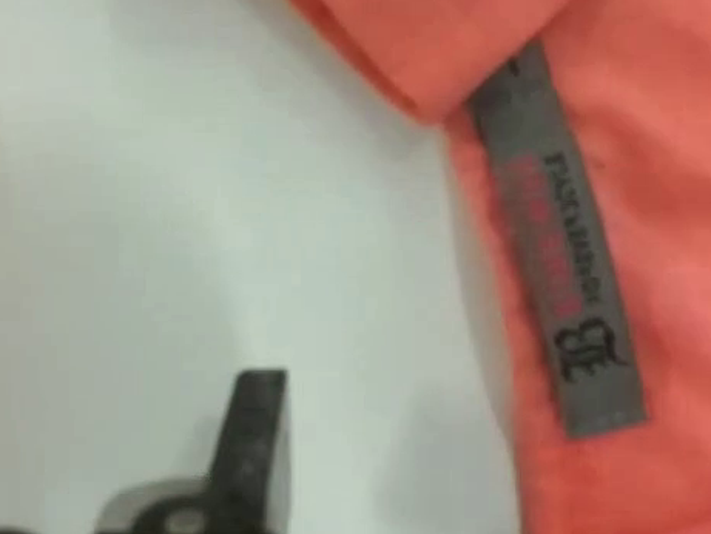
Give me the range from the camera to the grey label at 554,223. Measure in millimeters. Reply in plain English.
=> Maybe 166 mm.
How wide is the grey label at 554,223 where the fingers would close on it? Measure in millimeters. Reply in plain English.
=> Close to 14 mm.
What would the grey label at 554,223 measure tip to tip? Measure in millimeters. Reply in plain English.
=> Somewhere around 59 mm.
